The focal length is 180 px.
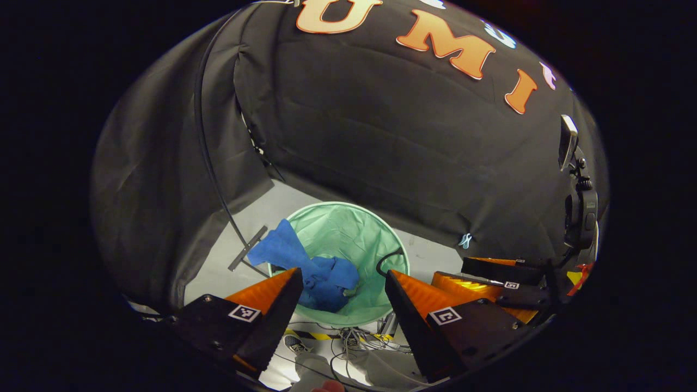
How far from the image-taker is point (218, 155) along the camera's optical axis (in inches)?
21.97

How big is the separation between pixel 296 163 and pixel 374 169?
0.39 m

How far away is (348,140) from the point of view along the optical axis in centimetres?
66.6

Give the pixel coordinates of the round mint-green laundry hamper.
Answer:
(354, 229)

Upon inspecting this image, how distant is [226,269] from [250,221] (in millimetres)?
298

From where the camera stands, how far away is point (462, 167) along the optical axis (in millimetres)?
598

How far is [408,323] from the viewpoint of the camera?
3.19 inches

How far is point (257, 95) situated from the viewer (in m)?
0.57

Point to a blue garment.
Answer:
(313, 267)

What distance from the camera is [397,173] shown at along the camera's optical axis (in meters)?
0.71

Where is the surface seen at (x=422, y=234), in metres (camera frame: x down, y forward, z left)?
(0.240, 0.934, -0.436)

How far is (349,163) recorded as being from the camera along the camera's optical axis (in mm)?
742

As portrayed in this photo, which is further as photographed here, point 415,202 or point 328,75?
point 415,202

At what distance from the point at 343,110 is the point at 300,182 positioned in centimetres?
48.9

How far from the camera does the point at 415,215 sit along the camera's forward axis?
2.808ft

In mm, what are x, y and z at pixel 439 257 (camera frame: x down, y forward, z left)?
(396, 874, -540)

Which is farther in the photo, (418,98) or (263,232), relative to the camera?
(263,232)

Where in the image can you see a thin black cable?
(204,153)

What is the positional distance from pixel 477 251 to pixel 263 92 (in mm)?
1609

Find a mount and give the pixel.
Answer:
[577,180]

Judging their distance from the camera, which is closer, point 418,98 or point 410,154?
point 418,98
